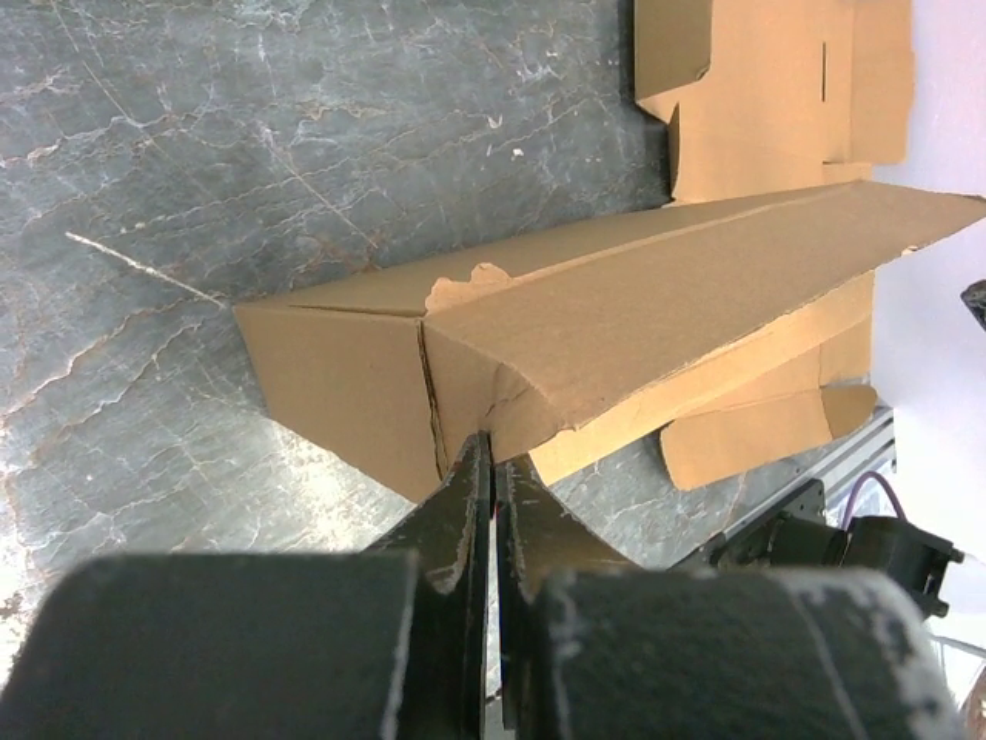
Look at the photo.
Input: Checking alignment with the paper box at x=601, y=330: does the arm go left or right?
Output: right
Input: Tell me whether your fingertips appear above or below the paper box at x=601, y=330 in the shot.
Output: below
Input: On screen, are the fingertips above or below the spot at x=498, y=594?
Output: above
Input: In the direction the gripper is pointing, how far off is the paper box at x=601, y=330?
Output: ~2.1 cm
